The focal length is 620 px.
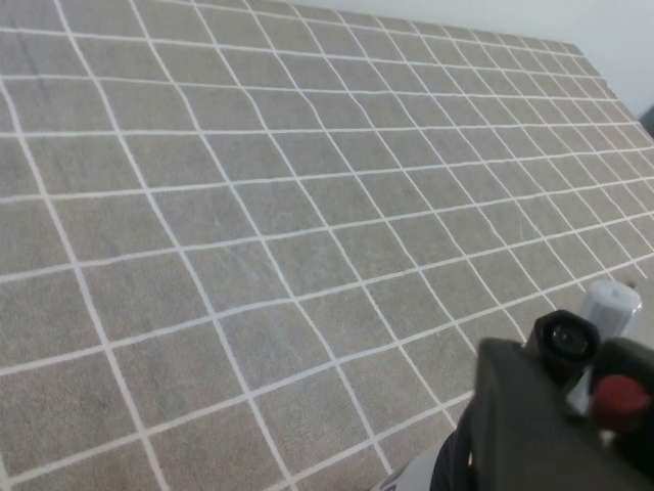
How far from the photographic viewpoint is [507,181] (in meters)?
0.483

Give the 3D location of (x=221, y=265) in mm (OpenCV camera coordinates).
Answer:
(-48, 5, 298)

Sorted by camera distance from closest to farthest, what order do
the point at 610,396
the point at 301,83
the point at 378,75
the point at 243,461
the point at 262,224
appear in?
the point at 610,396 < the point at 243,461 < the point at 262,224 < the point at 301,83 < the point at 378,75

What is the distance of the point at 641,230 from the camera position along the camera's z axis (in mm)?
541

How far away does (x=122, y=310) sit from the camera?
259mm

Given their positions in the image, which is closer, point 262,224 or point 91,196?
point 91,196

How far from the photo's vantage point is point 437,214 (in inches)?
16.19

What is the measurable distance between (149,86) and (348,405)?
20.8cm

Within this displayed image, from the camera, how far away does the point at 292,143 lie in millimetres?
383

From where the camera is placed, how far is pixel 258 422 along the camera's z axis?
0.843 feet

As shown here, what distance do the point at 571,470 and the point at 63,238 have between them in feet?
0.798

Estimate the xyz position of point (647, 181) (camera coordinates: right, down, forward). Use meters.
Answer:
(0.323, -0.072, 0.618)

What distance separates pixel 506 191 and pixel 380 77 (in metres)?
0.132

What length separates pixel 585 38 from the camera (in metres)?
0.775

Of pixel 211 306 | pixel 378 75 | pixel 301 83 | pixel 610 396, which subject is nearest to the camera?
pixel 610 396

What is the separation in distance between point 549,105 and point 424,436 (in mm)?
436

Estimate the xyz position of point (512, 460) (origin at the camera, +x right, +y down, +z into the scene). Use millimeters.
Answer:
(21, 23, 69)

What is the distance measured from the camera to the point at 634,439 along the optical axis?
0.310 feet

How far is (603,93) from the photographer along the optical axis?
71.7 centimetres

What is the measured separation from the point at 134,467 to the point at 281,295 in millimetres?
110

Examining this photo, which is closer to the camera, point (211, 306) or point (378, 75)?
point (211, 306)

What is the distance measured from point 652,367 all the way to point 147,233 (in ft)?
0.766

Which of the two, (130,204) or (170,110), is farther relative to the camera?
(170,110)
